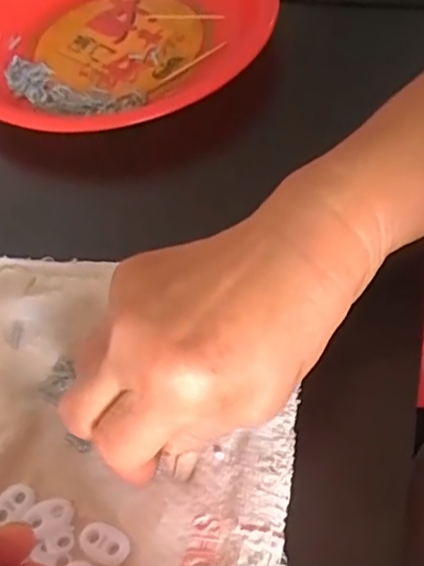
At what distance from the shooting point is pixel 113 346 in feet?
0.743

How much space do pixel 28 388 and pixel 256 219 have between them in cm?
14.1

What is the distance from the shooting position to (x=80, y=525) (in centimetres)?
26.9

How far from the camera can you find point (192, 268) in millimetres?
240

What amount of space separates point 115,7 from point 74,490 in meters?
0.373

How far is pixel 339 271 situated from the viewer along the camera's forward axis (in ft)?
0.772

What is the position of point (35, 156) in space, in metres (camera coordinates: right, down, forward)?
(-0.120, -0.085, 0.448)

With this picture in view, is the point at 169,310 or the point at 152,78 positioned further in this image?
the point at 152,78

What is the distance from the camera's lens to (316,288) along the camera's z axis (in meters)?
0.231

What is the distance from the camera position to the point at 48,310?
1.060ft

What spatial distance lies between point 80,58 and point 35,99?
4.9cm

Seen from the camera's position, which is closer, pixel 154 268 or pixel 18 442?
pixel 154 268

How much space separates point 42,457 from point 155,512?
0.197ft

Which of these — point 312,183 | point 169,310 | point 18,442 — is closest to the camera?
point 169,310

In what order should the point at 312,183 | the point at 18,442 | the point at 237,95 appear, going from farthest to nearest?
the point at 237,95
the point at 18,442
the point at 312,183

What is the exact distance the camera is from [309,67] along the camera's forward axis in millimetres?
471

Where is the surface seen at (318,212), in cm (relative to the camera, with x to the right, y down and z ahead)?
(4.0, -2.6, 24.2)

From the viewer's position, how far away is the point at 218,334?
216mm

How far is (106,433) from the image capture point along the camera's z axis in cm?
23.5

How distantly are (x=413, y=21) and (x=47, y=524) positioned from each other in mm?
414

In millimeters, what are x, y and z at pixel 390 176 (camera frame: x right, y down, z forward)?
(70, -41, 252)

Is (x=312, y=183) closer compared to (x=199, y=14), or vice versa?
(x=312, y=183)
